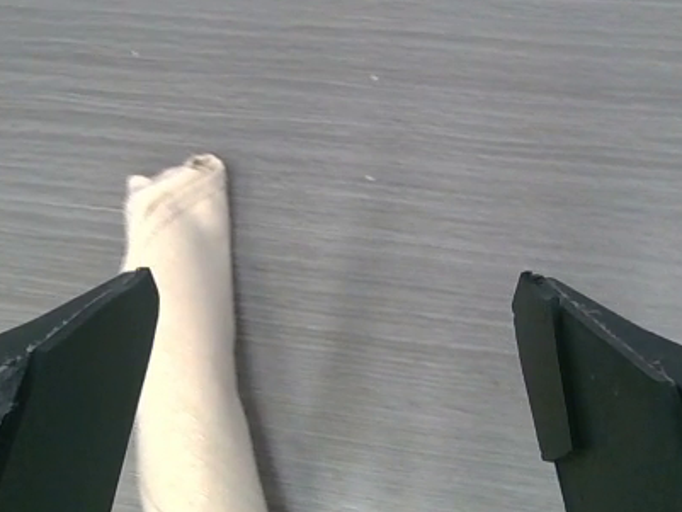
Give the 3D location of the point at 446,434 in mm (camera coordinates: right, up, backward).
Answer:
(51, -86, -328)

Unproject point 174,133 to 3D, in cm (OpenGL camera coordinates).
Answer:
(-9.9, 7.3, -39.2)

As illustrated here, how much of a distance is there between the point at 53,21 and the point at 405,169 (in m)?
0.254

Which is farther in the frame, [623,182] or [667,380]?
[623,182]

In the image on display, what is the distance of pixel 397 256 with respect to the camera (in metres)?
0.356

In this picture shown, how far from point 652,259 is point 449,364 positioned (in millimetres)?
117

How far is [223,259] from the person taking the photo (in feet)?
1.164

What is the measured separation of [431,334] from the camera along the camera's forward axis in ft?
1.123

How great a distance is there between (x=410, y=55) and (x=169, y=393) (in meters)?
0.231

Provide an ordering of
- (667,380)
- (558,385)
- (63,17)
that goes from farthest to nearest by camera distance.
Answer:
(63,17)
(558,385)
(667,380)

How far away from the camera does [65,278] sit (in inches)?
14.81

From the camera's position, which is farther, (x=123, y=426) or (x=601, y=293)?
(x=601, y=293)

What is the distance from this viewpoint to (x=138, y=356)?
142mm

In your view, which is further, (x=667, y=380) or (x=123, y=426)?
(x=123, y=426)

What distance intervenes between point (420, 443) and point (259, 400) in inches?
3.29

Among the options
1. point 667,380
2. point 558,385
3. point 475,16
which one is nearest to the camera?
point 667,380

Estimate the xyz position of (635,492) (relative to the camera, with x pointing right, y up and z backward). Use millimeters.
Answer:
(42, -34, -96)

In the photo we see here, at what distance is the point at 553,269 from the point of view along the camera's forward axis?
34.4 cm

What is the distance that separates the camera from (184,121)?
1.291 ft

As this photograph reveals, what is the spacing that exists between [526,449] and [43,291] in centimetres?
27.1

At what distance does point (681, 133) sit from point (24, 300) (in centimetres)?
37.4

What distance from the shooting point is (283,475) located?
0.333m

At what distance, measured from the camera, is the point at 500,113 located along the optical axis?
1.216 feet
